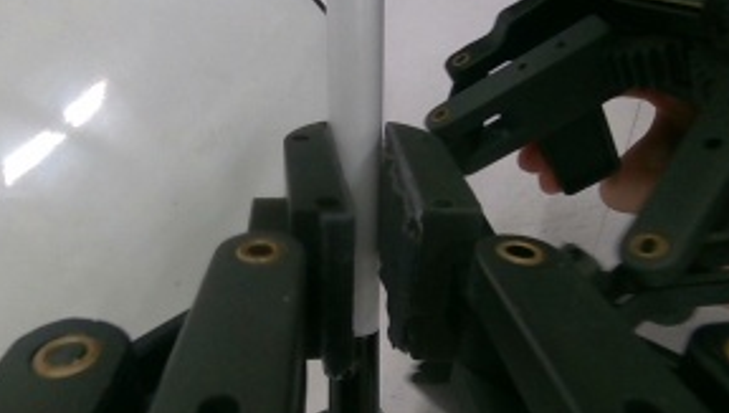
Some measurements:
The spot at pixel (626, 44) is at a depth of 5.6 inches.
The spot at pixel (358, 64) is at a depth of 4.1 inches.
The white-barrelled marker seen at (353, 120) is at a depth of 4.2 inches.
The spot at pixel (725, 54) is at a depth of 4.9 inches.
